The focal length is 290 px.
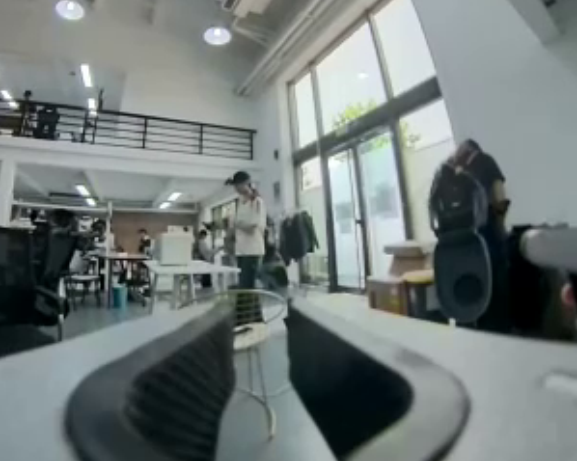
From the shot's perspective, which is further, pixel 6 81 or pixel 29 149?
pixel 6 81

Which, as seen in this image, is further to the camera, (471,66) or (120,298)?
(120,298)

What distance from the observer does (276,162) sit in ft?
18.067

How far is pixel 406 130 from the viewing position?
3505mm

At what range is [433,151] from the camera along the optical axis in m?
3.236

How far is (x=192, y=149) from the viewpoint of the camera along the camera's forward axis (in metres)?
5.473

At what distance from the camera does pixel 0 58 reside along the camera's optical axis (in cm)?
362.9

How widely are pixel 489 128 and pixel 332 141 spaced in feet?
8.224

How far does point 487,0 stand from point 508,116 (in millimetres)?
1195

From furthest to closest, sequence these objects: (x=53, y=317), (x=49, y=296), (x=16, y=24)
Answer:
1. (x=16, y=24)
2. (x=53, y=317)
3. (x=49, y=296)

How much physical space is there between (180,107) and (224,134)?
1.118m

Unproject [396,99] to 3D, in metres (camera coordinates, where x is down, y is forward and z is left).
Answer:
(-1.640, 3.459, -1.452)

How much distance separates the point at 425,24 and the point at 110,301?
5.100 metres

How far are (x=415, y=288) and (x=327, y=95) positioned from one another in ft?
11.737

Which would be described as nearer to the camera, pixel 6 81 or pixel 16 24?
pixel 16 24

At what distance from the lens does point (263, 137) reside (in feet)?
19.372

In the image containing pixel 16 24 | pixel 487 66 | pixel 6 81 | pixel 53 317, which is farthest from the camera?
pixel 6 81

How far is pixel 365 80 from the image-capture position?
3.932 metres

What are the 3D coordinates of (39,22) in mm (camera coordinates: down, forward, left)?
(-3857, 3474, 4884)

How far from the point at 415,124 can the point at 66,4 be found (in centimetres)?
545.1

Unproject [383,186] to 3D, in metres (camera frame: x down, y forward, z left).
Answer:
(-0.567, 3.890, -1.288)

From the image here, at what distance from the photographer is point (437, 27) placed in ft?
8.386

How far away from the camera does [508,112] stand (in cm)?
219.2
